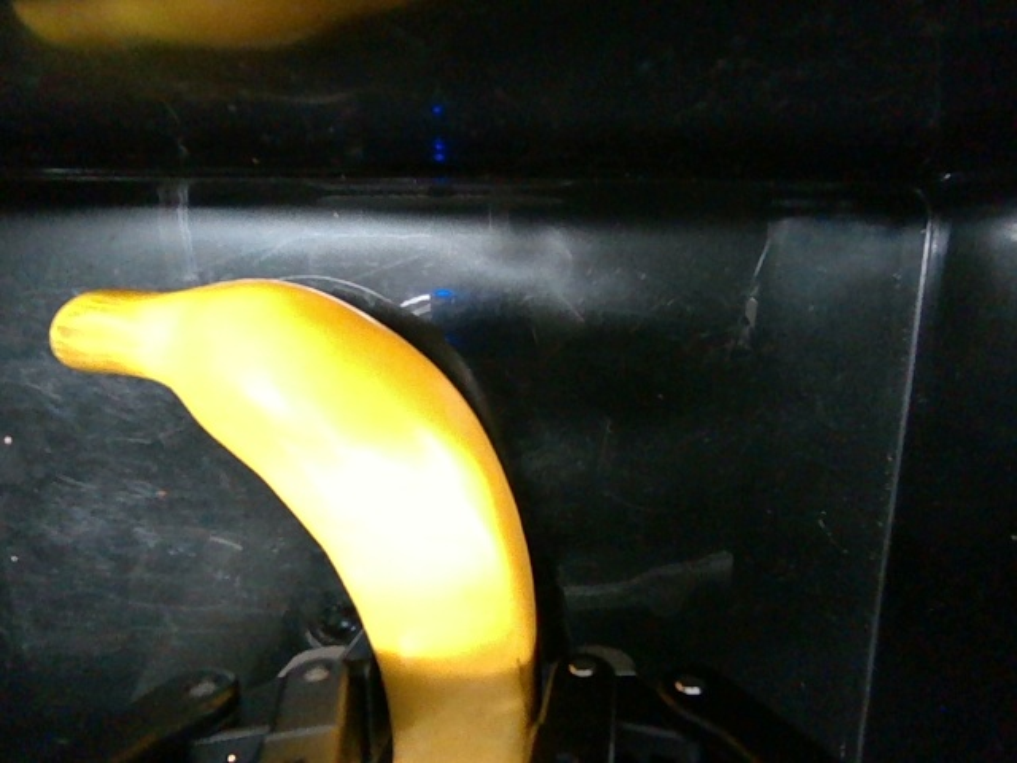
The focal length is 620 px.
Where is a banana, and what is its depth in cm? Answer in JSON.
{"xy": [361, 436], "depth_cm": 9.5}
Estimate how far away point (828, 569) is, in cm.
16.8
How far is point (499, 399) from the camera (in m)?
0.150
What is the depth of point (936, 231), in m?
0.149
